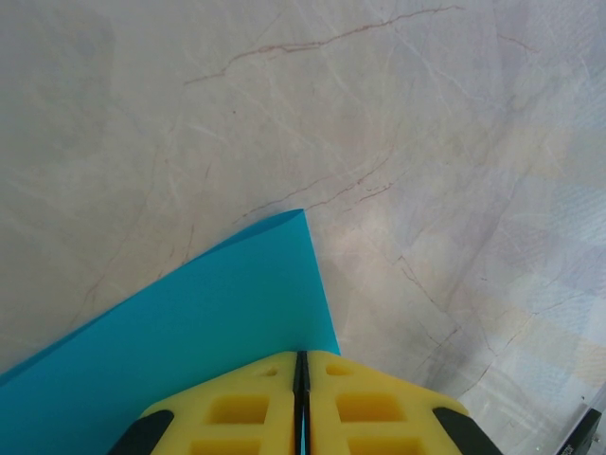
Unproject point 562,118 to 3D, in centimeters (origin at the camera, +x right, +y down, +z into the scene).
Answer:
(10.5, -4.3, 14.5)

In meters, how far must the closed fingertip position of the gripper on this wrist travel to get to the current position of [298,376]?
0.017

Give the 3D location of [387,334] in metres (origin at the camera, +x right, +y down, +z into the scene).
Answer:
(0.028, 0.033, 0.115)

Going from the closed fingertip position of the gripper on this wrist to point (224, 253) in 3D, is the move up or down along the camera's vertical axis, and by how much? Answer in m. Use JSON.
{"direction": "up", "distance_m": 0.031}

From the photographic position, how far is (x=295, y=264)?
0.264 ft

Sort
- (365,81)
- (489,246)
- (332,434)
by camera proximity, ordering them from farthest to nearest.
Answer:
(489,246) → (365,81) → (332,434)

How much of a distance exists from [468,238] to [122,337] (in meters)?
0.111

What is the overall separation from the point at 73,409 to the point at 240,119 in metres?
0.056

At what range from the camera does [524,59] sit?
11.4 cm

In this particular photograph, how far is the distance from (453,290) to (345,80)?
0.294 feet

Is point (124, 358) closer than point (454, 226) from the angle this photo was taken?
Yes

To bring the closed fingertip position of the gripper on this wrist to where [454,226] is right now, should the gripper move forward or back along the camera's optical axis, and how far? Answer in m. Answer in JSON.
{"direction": "forward", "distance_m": 0.026}

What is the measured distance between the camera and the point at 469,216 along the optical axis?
12.3 cm

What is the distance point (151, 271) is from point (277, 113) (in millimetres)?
36

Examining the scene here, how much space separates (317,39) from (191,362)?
0.066m

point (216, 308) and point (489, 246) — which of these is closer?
point (216, 308)

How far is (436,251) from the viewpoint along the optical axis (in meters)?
0.117

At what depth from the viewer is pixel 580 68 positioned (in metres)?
0.141

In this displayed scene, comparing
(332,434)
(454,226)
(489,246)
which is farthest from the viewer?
(489,246)

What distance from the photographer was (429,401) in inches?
2.51

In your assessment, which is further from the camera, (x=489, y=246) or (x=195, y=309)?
(x=489, y=246)

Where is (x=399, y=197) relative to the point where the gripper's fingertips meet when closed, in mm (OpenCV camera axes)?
(26, -43, 5)

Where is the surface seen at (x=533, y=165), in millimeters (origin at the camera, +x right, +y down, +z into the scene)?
(91, -24, 142)

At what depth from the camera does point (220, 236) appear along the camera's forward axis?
69 millimetres

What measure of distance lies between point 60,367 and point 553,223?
7.77 inches

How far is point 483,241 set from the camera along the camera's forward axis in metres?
0.135

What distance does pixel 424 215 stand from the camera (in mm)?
107
